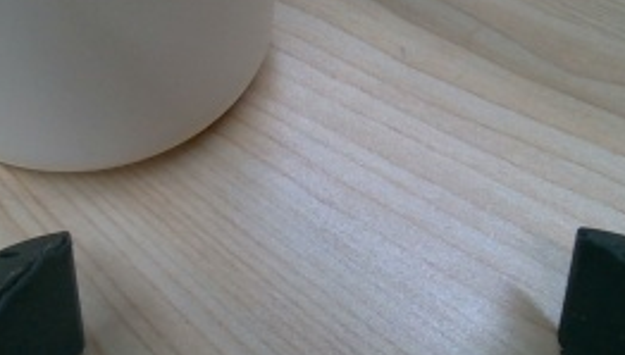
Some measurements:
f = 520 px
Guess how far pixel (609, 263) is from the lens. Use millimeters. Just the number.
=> 75
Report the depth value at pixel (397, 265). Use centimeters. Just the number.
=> 10.4
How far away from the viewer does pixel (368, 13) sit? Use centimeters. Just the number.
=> 14.2
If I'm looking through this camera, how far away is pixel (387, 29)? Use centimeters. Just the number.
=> 13.9
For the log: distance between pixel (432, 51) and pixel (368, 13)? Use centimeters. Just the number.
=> 2.0
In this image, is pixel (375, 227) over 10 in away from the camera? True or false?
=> False
